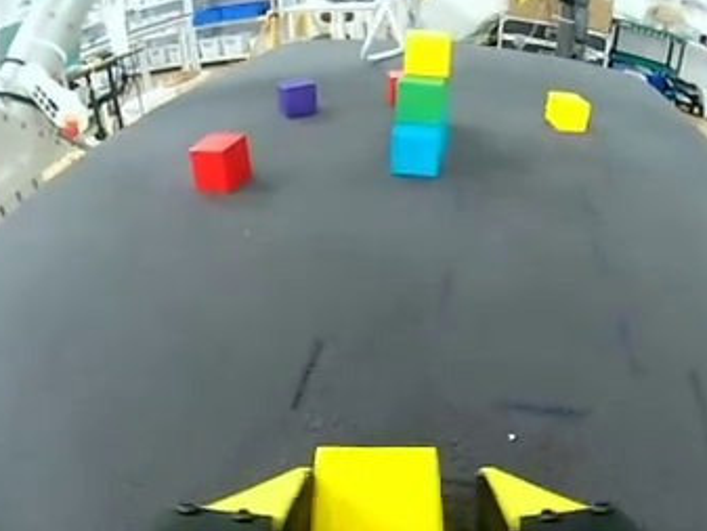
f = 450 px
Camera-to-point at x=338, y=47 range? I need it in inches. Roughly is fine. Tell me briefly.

Looks like 28 inches.

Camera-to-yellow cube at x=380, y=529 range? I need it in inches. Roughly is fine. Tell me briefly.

Looks like 3 inches.

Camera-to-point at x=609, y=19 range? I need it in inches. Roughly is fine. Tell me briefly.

Looks like 115 inches.

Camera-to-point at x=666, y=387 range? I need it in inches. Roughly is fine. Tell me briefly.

Looks like 6 inches.

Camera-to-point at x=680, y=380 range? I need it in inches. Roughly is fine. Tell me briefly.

Looks like 6 inches.

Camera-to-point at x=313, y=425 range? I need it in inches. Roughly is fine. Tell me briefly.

Looks like 6 inches.

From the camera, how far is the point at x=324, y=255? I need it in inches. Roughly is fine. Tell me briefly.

It's roughly 9 inches from the lens.

